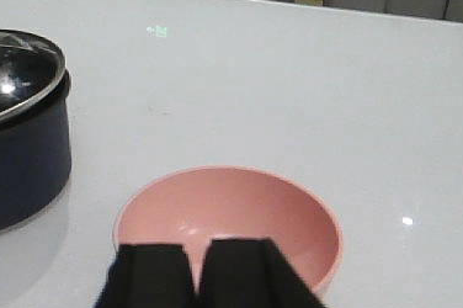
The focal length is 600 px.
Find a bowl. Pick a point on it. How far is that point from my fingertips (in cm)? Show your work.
Where the fingertips would meet: at (197, 287), depth ≈ 11.7 cm
Bowl: at (190, 208), depth ≈ 41.2 cm
Forward = object depth − fingertip depth = 41.2 − 11.7 = 29.5 cm
Right of the fingertips ≈ 0.2 cm
Down from the fingertips ≈ 2.7 cm
Distance = √(forward² + right² + down²) = √(29.5² + 0.2² + 2.7²) = 29.6 cm
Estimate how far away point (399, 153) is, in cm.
54.7
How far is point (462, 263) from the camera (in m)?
0.422
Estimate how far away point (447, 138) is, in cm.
57.0
